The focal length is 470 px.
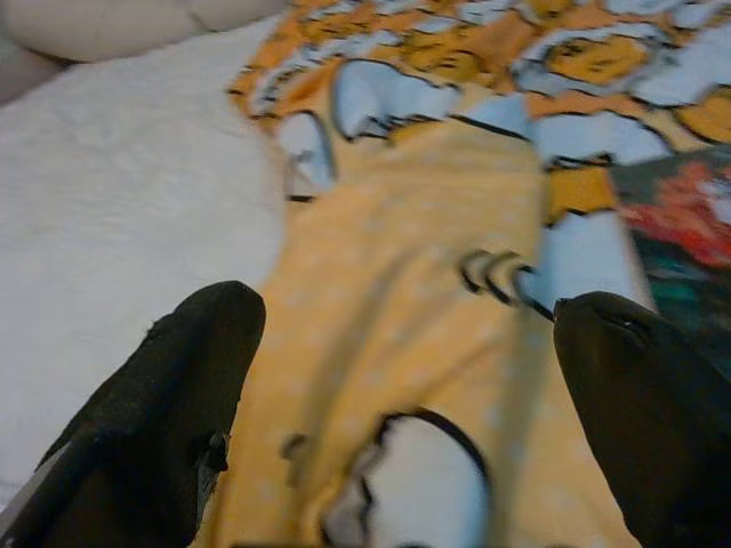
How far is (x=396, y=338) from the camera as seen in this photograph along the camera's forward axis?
25.4cm

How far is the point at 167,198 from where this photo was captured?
553mm

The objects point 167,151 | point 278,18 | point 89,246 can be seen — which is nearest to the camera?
point 89,246

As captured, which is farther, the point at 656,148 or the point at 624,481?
the point at 656,148

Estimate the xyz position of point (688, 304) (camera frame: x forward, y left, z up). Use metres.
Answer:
(0.266, -0.184, -0.015)

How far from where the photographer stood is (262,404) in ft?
0.83

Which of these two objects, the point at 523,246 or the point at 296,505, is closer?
the point at 296,505

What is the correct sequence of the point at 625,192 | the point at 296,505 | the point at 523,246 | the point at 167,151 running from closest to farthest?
the point at 296,505 < the point at 523,246 < the point at 625,192 < the point at 167,151

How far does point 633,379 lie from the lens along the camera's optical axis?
0.07 metres

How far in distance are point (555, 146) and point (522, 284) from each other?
0.20m

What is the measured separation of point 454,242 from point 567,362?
0.19 meters

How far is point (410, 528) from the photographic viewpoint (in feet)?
0.68

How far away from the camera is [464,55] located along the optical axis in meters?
0.56

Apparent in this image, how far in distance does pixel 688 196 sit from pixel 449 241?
6.93 inches

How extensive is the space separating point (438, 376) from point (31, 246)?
545mm

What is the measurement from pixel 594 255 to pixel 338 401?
195 mm

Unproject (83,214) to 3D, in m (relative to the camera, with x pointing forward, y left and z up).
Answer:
(0.580, 0.353, 0.080)

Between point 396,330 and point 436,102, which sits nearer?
point 396,330

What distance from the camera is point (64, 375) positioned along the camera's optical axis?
0.38m

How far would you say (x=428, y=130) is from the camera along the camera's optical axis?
1.223 ft

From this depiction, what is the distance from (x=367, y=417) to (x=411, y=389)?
0.03 meters

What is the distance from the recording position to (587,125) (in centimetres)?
41.4

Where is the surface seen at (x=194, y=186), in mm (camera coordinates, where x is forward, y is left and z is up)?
(555, 206, 109)
